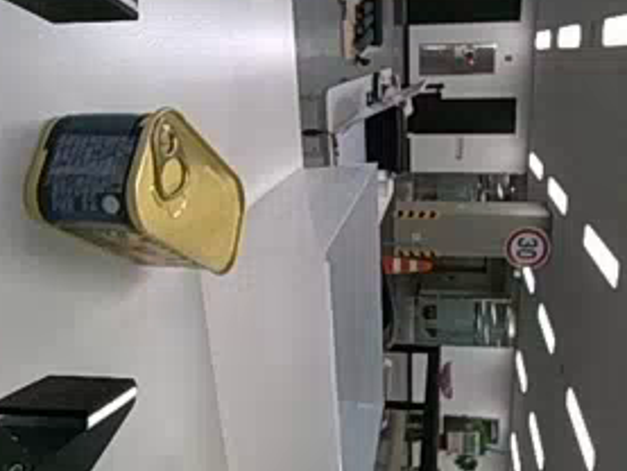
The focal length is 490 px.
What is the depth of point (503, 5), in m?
8.745
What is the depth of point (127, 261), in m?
0.253
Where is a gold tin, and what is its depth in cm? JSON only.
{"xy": [136, 191], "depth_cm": 18.5}
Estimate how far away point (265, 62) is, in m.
0.448
